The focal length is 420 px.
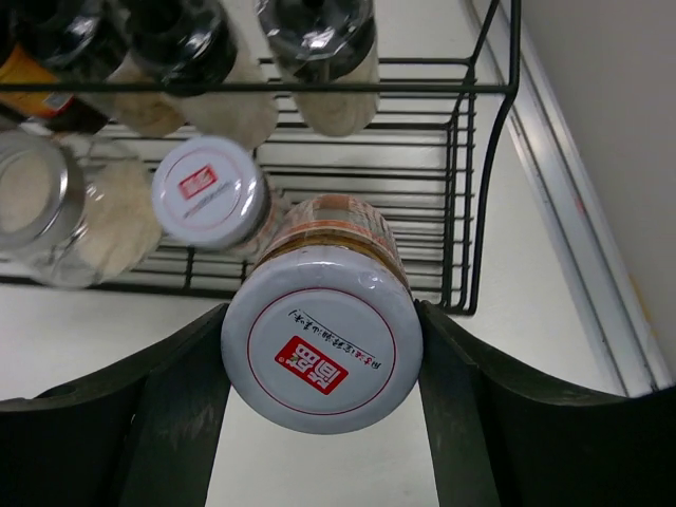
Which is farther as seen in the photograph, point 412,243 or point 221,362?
point 412,243

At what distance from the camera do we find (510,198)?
442mm

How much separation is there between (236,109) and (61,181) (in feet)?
0.35

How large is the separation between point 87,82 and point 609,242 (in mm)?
477

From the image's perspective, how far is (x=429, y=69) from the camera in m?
0.46

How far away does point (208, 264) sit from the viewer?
466 millimetres

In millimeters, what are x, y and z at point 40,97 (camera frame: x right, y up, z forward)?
(-203, 108, 280)

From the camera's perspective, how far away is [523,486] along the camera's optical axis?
0.211 feet

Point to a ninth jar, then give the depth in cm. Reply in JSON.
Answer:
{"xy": [322, 359], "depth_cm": 12.0}

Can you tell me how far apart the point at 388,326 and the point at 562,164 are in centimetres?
42.5

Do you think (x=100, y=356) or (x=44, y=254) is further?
(x=100, y=356)

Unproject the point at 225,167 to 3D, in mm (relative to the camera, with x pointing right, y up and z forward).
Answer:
(-61, 48, 224)

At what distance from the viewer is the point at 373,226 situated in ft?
0.49

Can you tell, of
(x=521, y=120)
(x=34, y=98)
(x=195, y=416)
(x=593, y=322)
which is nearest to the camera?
(x=195, y=416)

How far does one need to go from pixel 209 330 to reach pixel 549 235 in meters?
0.41

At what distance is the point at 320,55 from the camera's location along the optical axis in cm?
21.3

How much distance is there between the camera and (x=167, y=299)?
1.537 feet

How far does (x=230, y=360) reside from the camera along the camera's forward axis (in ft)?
0.40
